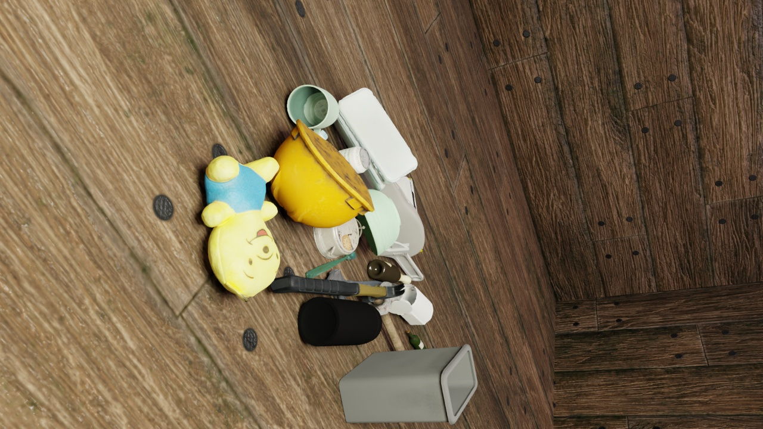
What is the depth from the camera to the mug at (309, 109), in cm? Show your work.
Edges: (288, 95), (337, 118)
Real size across the view ~ 10.6 cm
Apparent size = sqrt((337 - 288)**2 + (118 - 95)**2) = 54 px
Focal length ~ 550 px
Distance from the camera = focal length * real size / apparent size = 550 * 10.6 / 54 = 108.0 cm
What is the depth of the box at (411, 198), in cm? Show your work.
Edges: (396, 181), (424, 242)
Real size across the view ~ 17.9 cm
Apparent size = sqrt((424 - 396)**2 + (242 - 181)**2) = 67 px
Distance from the camera = focal length * real size / apparent size = 550 * 17.9 / 67 = 146.9 cm
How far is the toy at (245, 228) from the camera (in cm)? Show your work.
Edges: (241, 163), (243, 300)
Real size across the view ~ 20.4 cm
Apparent size = sqrt((243 - 241)**2 + (300 - 163)**2) = 137 px
Distance from the camera = focal length * real size / apparent size = 550 * 20.4 / 137 = 81.9 cm
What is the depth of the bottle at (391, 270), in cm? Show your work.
Edges: (366, 269), (411, 279)
Real size across the view ~ 11.0 cm
Apparent size = sqrt((411 - 366)**2 + (279 - 269)**2) = 46 px
Distance from the camera = focal length * real size / apparent size = 550 * 11.0 / 46 = 131.5 cm
